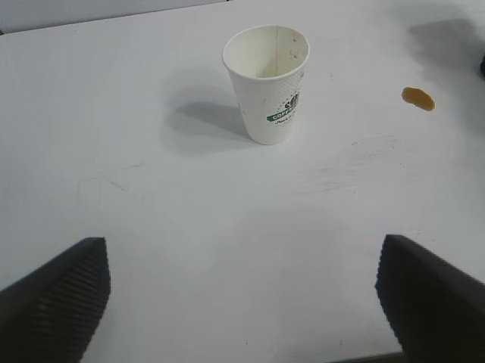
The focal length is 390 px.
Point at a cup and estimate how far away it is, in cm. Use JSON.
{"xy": [265, 58], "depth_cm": 47.0}
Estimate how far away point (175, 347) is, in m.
0.349
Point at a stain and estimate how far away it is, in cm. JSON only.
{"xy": [414, 96], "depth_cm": 50.7}
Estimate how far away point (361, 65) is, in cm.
55.4
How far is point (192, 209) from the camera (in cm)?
43.2
